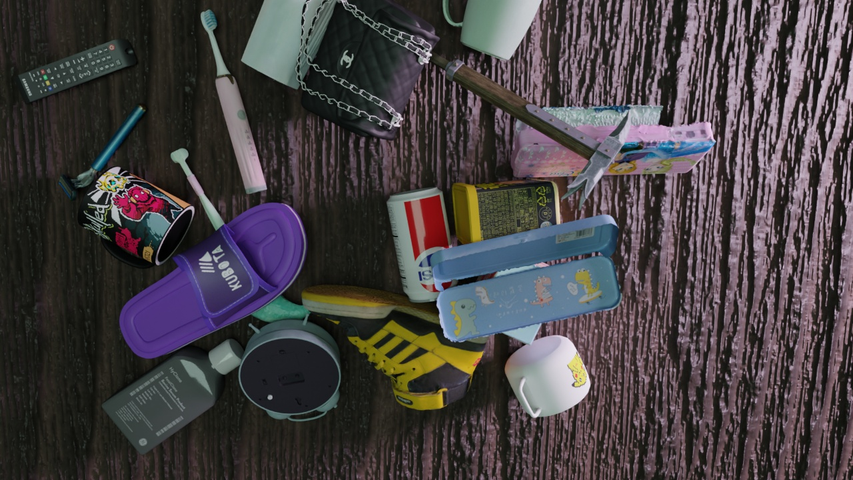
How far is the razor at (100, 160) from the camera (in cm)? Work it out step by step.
Opposite edges: (62, 190), (146, 110)
Physical size across the view: about 14.2 cm
Size in the image = sqrt((146 - 62)^2 + (190 - 110)^2) = 116 px
Focal length: about 610 px
Distance from the camera = focal length * physical size / size in the image = 610 * 14.2 / 116 = 74.7 cm
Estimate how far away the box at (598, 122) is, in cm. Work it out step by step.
Opposite edges: (513, 144), (714, 137)
Physical size across the view: about 24.5 cm
Size in the image = sqrt((714 - 513)^2 + (144 - 137)^2) = 201 px
Distance from the camera = focal length * physical size / size in the image = 610 * 24.5 / 201 = 74.4 cm
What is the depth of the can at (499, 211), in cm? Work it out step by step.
Opposite edges: (453, 214), (559, 205)
Physical size across the view: about 12.6 cm
Size in the image = sqrt((559 - 453)^2 + (214 - 205)^2) = 106 px
Distance from the camera = focal length * physical size / size in the image = 610 * 12.6 / 106 = 72.5 cm
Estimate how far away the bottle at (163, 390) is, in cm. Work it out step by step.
Opposite edges: (120, 431), (240, 346)
Physical size across the view: about 18.8 cm
Size in the image = sqrt((240 - 120)^2 + (431 - 346)^2) = 147 px
Distance from the camera = focal length * physical size / size in the image = 610 * 18.8 / 147 = 78.0 cm
